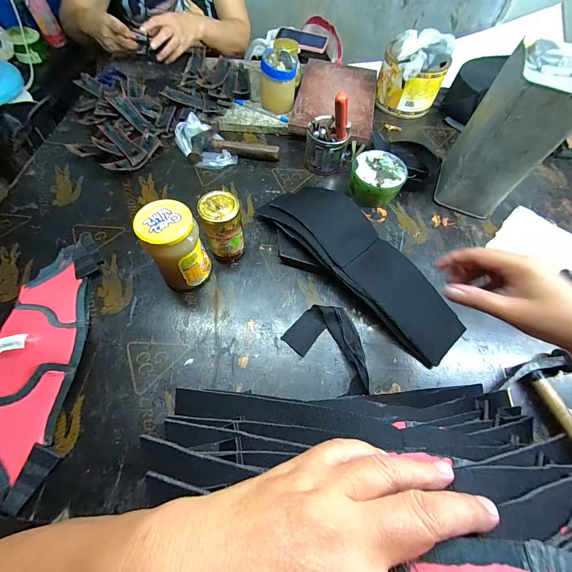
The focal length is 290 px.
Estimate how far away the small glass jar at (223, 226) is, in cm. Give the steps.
Edges: (213, 190), (232, 262)
True size ≈ 11.9 cm
Size in pixels = √((232 - 213)² + (262 - 190)²) = 74 px
Depth = focal length · true size / size in pixels = 290 · 11.9 / 74 = 46.6 cm
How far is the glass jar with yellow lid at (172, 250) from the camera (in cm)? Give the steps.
Edges: (148, 203), (200, 285)
True size ≈ 14.6 cm
Size in pixels = √((200 - 148)² + (285 - 203)²) = 97 px
Depth = focal length · true size / size in pixels = 290 · 14.6 / 97 = 43.6 cm
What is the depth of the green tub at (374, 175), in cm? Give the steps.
Edges: (350, 177), (407, 177)
True size ≈ 11.5 cm
Size in pixels = 407 - 350 = 57 px
Depth = focal length · true size / size in pixels = 290 · 11.5 / 57 = 58.5 cm
